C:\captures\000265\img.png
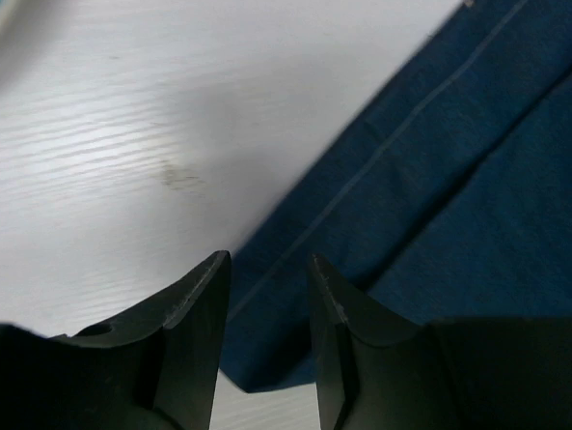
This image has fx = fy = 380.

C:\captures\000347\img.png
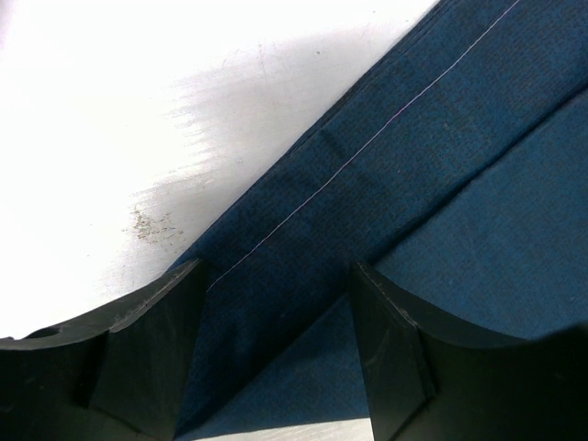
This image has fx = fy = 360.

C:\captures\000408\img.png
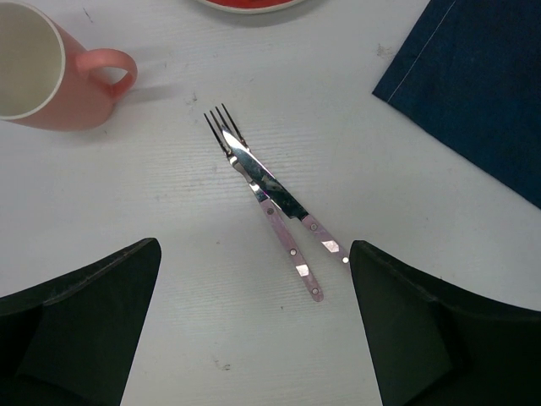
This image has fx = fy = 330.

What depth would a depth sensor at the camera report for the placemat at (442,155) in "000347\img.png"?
0.151 m
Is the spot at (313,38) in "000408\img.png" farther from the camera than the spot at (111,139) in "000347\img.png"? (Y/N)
Y
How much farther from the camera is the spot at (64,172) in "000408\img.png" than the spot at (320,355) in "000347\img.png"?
0.170 m
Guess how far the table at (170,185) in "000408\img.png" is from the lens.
0.329 m
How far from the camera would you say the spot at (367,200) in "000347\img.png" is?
0.150 m
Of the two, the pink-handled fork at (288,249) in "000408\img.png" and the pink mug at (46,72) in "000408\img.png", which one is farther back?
the pink-handled fork
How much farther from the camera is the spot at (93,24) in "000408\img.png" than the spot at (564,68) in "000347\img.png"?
0.167 m
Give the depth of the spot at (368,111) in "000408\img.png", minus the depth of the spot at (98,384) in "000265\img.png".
0.275 m
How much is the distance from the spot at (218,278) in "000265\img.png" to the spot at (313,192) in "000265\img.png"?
0.077 m
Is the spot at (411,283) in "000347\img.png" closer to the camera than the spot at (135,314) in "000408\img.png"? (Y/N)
N
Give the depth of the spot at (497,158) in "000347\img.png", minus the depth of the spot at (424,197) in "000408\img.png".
-0.170 m
